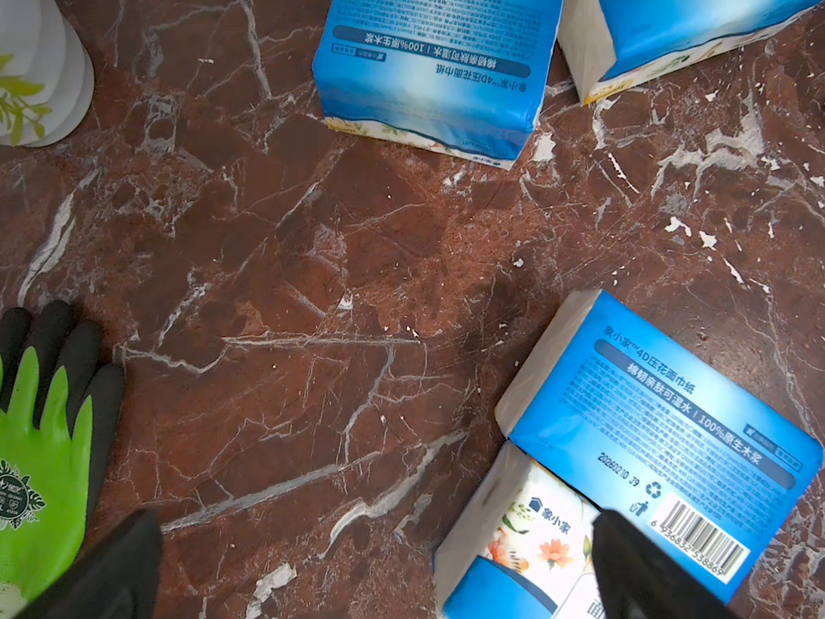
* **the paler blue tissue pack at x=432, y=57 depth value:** 244 mm
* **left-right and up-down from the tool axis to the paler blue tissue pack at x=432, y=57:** right 29 mm, then up 85 mm
